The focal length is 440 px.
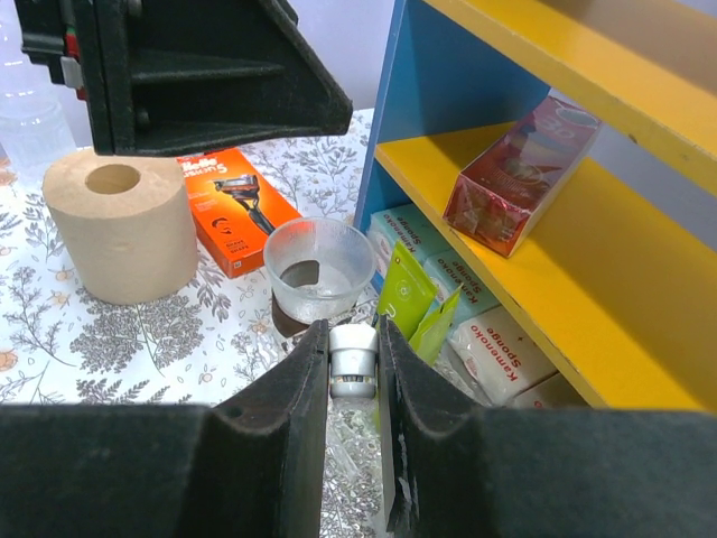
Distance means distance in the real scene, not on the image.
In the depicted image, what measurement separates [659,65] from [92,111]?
0.263 meters

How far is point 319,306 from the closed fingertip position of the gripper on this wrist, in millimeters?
161

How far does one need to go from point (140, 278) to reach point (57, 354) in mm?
89

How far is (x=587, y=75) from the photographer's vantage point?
20.3 cm

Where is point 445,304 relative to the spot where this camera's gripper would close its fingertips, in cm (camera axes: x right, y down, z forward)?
(5.2, -0.1, 10.9)

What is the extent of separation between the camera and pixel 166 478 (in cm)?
3.2

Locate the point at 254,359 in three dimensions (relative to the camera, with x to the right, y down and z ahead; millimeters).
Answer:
(-91, 75, 386)

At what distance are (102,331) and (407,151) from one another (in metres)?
0.308

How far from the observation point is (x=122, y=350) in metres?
0.372

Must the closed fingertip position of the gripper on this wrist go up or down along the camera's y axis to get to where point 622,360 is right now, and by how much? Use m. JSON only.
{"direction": "down", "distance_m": 0.033}

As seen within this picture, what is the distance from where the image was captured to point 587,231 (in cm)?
34.2

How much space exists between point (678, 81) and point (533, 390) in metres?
0.215

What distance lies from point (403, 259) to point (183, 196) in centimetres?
20.5

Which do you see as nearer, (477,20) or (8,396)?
(477,20)

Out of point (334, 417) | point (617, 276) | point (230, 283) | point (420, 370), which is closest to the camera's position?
point (420, 370)

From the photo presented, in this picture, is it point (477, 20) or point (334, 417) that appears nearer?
point (477, 20)

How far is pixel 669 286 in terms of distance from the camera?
314 millimetres

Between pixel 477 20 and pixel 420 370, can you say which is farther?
pixel 477 20

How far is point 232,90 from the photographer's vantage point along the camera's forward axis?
0.138 metres

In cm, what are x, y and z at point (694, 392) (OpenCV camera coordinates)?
(19.6, 7.0, 25.5)

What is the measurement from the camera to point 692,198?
16.05 inches

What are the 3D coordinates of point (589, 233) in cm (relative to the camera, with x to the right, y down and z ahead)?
(18.0, -3.1, 34.1)

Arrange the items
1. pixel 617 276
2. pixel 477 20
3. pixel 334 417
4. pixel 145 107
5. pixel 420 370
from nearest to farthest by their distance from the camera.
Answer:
pixel 420 370, pixel 145 107, pixel 477 20, pixel 617 276, pixel 334 417

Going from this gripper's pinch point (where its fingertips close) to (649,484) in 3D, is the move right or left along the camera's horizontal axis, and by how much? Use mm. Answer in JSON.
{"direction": "right", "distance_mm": 22}

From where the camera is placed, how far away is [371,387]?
0.127m

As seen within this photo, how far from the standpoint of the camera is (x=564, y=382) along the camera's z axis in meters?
0.333

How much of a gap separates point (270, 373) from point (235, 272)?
0.356 m
